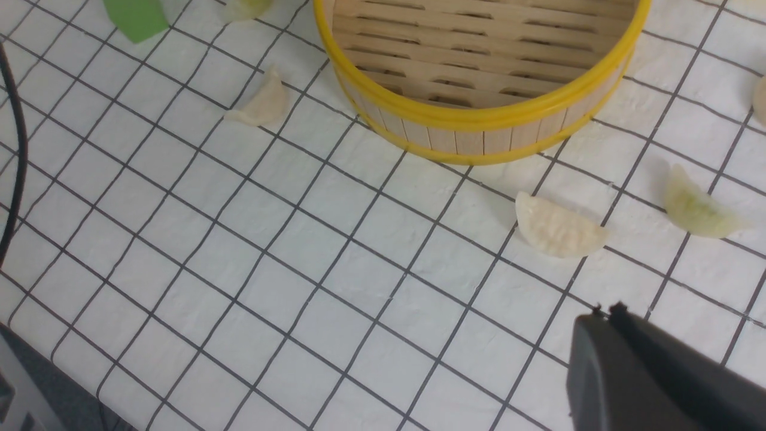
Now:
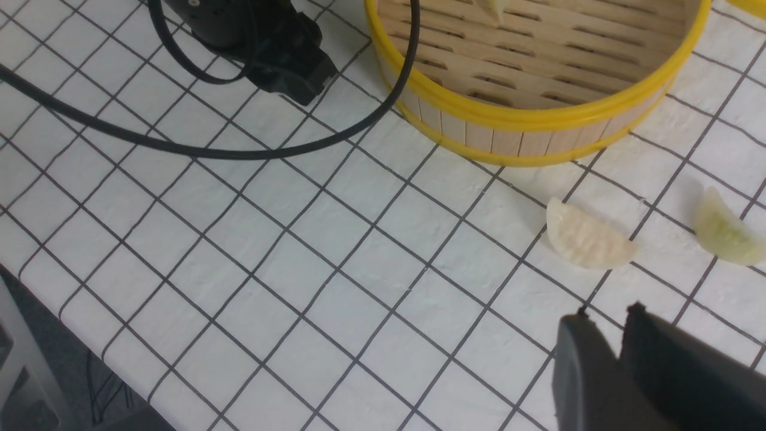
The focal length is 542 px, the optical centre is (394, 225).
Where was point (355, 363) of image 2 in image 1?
[344, 376]
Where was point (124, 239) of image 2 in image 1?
[108, 278]
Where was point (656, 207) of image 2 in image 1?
[624, 190]
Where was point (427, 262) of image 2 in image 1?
[406, 269]
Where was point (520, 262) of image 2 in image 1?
[497, 259]
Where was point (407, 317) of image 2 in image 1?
[390, 326]
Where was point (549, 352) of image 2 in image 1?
[533, 344]
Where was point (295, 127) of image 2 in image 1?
[265, 149]
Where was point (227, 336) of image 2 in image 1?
[216, 364]
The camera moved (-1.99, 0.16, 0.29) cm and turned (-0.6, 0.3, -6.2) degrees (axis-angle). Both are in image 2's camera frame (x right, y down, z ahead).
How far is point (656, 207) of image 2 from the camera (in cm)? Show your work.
In image 1: (624, 190)
Lens distortion: small
Without the rotation = (624, 190) rotated by (0.6, -0.3, 6.2) degrees = (624, 209)
Disparity in x = 624 - 656 = -32 px
Pixels from centre = 624 - 394 = 230 px
Depth = (focal length · move right - pixels from centre · move ahead) / disparity = (542 · (-1.99) - 230 · 0.29) / (-32) = (-1078.58 - 66.7) / (-32) = -1145.28 / (-32) = 35.8 cm
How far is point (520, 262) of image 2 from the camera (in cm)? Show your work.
In image 1: (497, 259)
Lens distortion: small
Without the rotation = (497, 259) rotated by (0.6, -0.3, 6.2) degrees = (490, 264)
Disparity in x = 490 - 520 = -30 px
Pixels from centre = 490 - 394 = 96 px
Depth = (focal length · move right - pixels from centre · move ahead) / disparity = (542 · (-1.99) - 96 · 0.29) / (-30) = (-1078.58 - 27.84) / (-30) = -1106.42 / (-30) = 36.9 cm
